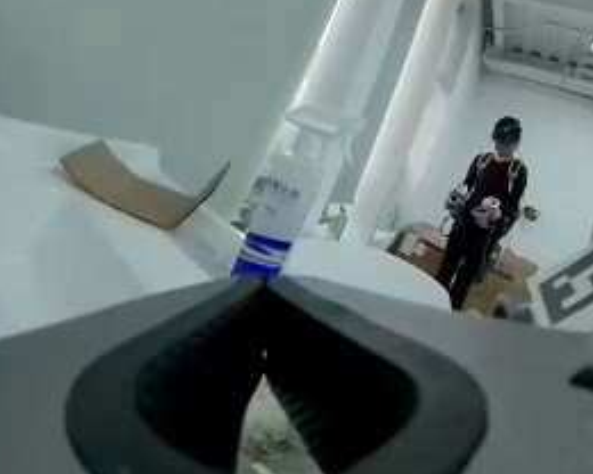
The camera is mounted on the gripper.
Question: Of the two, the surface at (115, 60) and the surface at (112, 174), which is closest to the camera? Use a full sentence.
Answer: For the surface at (115, 60) versus the surface at (112, 174), closer to the camera is the surface at (112, 174).

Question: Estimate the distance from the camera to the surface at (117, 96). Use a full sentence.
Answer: From where the picture was taken, the surface at (117, 96) is about 2.4 ft away.

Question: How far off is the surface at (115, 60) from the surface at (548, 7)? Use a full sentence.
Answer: Between the surface at (548, 7) and the surface at (115, 60), the distance is 11.2 ft.

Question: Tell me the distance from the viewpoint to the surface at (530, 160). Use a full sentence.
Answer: The surface at (530, 160) lies at roughly 11.6 ft from the camera.

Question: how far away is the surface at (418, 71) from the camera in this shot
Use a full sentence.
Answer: The estimated depth of the surface at (418, 71) from the camera is 7.3 ft.

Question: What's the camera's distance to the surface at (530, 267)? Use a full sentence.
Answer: Measured from the camera, the surface at (530, 267) is 8.4 ft away.

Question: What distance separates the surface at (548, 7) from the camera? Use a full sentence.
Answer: The camera's distance to the surface at (548, 7) comes out to 7.2 ft.

